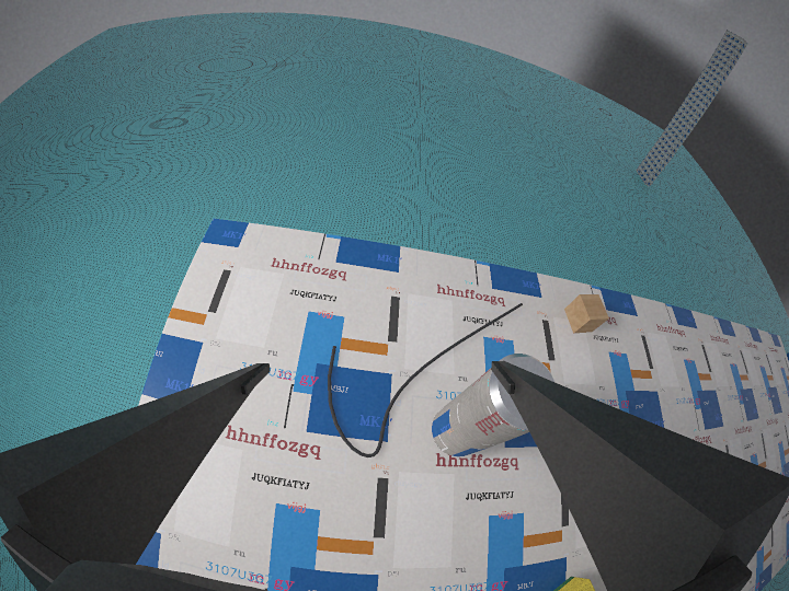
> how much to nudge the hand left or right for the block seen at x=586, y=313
Should be 0.242 m to the right.
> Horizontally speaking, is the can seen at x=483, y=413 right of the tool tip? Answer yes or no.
Yes.
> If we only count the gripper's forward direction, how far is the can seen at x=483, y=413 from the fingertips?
About 0.057 m, forward only.
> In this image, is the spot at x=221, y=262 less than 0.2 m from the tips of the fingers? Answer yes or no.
No.
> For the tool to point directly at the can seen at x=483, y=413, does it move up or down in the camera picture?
In the picture, down.
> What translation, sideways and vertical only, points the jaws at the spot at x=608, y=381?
0.280 m to the right and 0.110 m down to line up with the spot at x=608, y=381.
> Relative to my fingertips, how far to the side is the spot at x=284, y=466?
Maybe 0.090 m to the left.
